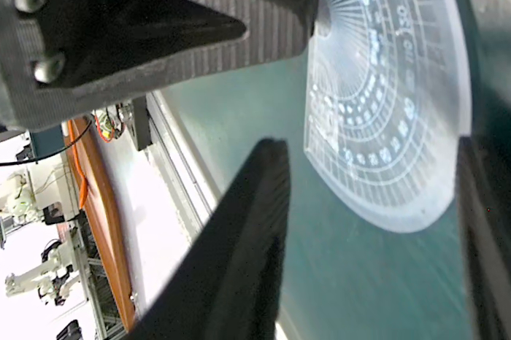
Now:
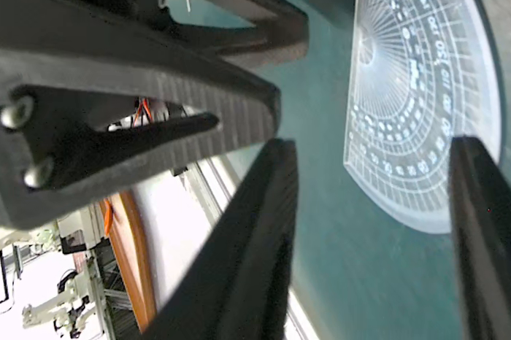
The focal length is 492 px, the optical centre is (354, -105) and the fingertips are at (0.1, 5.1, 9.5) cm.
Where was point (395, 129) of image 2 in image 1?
[356, 111]
